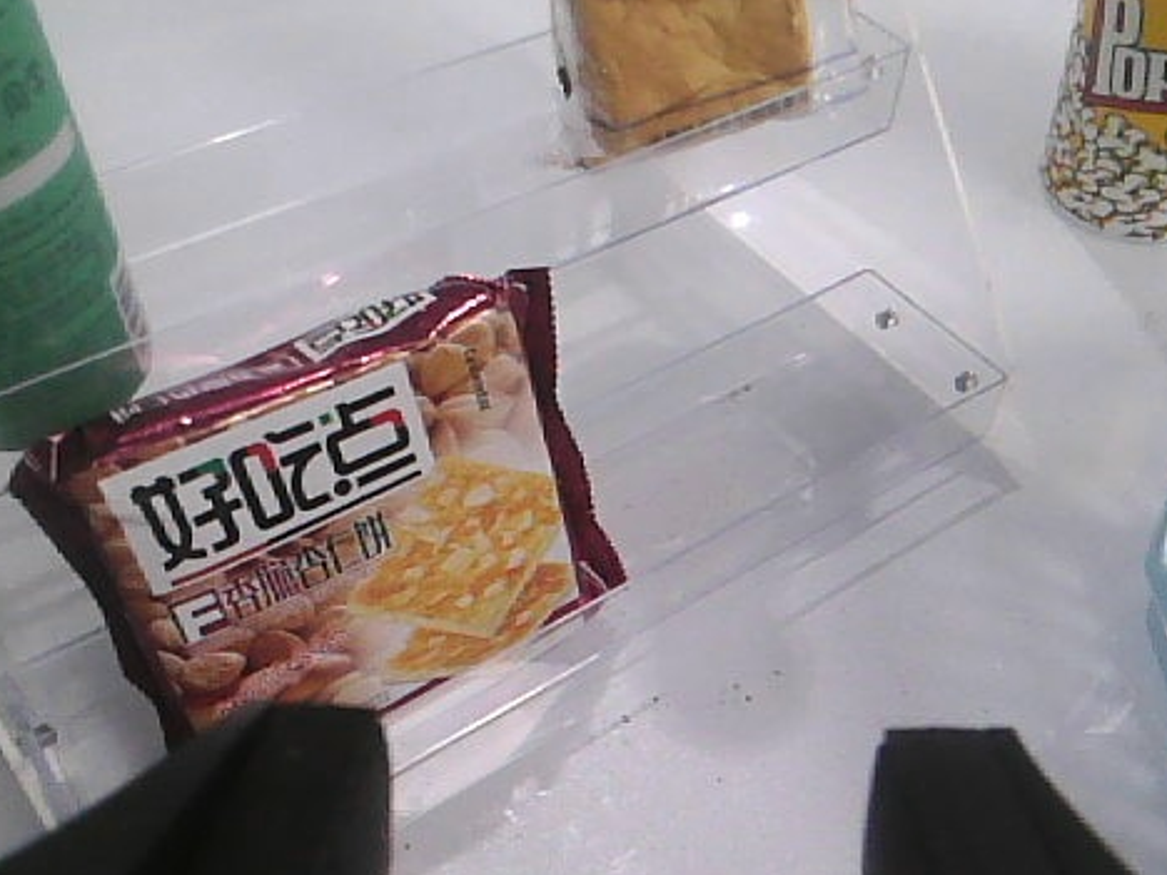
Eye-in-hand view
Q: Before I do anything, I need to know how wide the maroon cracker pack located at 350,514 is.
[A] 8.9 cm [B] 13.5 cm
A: B
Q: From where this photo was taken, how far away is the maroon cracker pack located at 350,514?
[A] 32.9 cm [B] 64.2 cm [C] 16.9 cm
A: A
